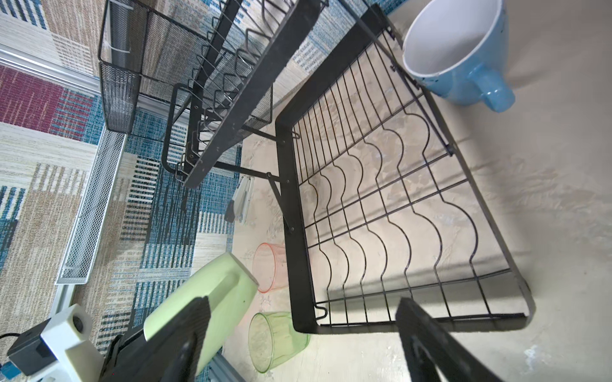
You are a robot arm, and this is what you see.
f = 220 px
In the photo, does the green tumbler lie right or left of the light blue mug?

left

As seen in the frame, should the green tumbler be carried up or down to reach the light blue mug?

up

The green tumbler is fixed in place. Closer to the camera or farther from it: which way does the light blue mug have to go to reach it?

farther

